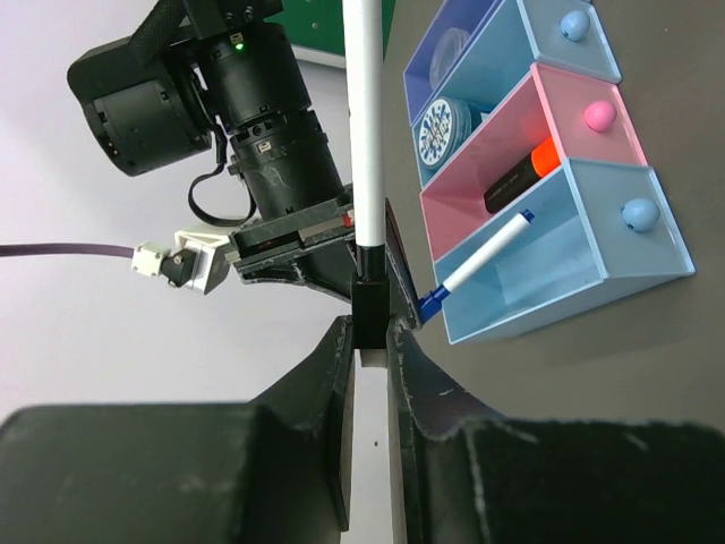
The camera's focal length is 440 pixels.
pixel x=442, y=295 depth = 29.6 cm.
pixel x=275, y=119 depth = 25.7 cm.
pixel x=380, y=156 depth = 12.4 cm.
pixel x=151, y=85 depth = 24.3 cm.
pixel x=86, y=304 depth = 52.3 cm.
pixel x=437, y=162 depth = 39.7 cm.
pixel x=207, y=88 z-depth = 26.0 cm.
